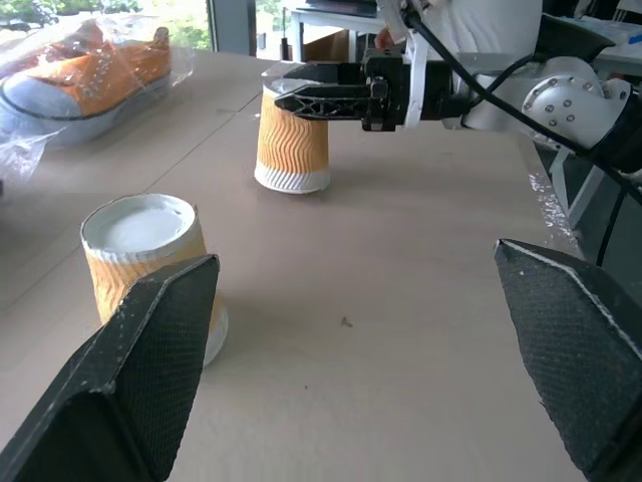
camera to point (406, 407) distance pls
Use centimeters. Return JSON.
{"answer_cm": 21.3}
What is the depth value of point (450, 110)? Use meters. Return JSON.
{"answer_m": 0.299}
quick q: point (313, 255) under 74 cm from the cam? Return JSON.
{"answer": true}
